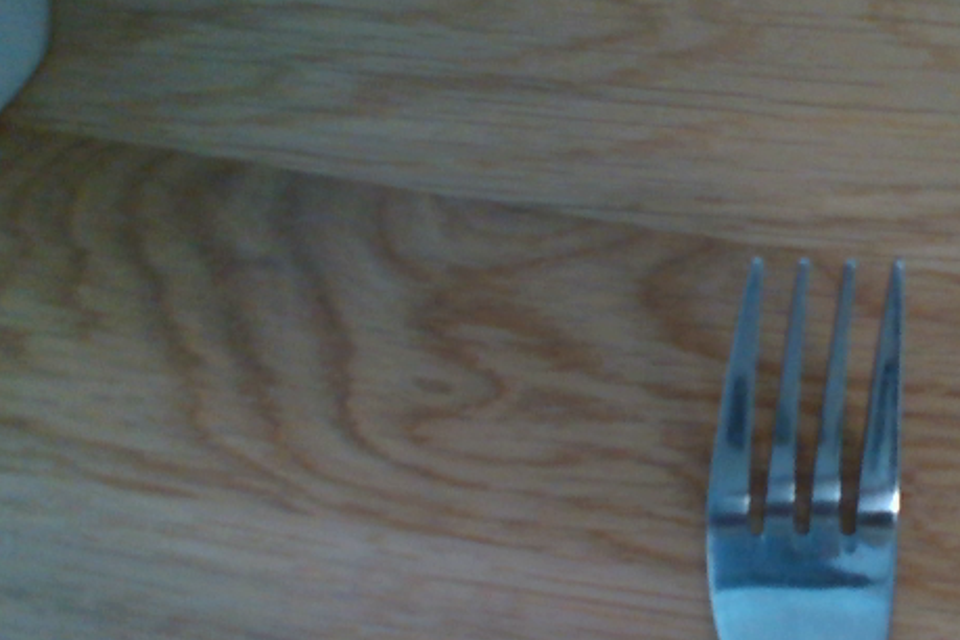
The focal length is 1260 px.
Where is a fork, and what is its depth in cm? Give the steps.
Pixel: (804, 590)
Endpoints: (711, 595), (889, 600)
Span in the image = sqrt((889 - 711)^2 + (600 - 595)^2) = 178 px
Real span ≈ 2.5 cm
Distance = focal length * real span / span in the image = 1260 * 2.5 / 178 = 17.7 cm
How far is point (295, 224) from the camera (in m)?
0.19
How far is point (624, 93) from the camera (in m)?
0.20
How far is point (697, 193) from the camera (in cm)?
19.2
